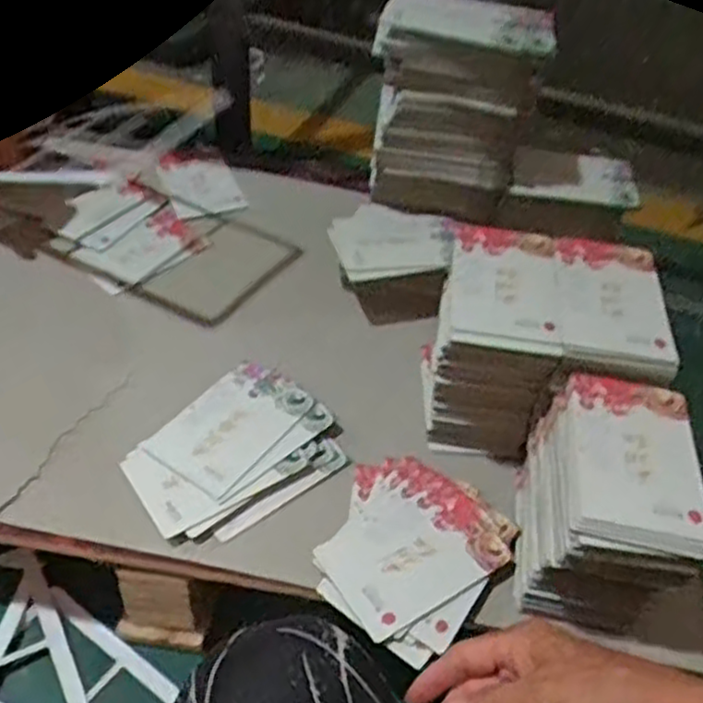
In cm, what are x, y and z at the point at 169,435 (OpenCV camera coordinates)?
(-15.9, 7.4, 64.5)

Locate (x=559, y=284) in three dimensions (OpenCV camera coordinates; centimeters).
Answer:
(17.2, -5.5, 60.4)

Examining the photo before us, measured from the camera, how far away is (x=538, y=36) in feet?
2.335

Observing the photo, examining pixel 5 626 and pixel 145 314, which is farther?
pixel 145 314

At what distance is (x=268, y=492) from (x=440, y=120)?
0.403 meters

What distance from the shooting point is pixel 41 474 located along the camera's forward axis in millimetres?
627

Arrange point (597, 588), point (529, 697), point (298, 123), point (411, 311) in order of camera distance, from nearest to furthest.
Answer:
1. point (529, 697)
2. point (597, 588)
3. point (411, 311)
4. point (298, 123)

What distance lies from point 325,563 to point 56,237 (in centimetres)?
52.0

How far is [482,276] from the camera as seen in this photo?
2.029 ft

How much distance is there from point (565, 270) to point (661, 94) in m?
0.344

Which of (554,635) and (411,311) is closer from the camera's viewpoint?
(554,635)

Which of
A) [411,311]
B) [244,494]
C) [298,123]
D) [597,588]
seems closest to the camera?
[597,588]

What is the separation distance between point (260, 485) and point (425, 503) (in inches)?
5.49

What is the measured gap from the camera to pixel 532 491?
59.1 cm

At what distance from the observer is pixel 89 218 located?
0.862 meters

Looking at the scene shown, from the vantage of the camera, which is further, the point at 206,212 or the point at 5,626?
the point at 206,212

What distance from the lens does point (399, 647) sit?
0.527m

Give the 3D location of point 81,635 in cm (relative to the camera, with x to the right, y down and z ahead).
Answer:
(-24.6, 25.9, 67.2)

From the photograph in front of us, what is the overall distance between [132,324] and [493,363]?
375 millimetres

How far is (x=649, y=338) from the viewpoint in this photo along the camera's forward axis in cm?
56.5

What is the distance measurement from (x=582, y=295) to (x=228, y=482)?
33.0 centimetres

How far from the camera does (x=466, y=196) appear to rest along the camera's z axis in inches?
31.77

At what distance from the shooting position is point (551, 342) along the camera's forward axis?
1.821ft
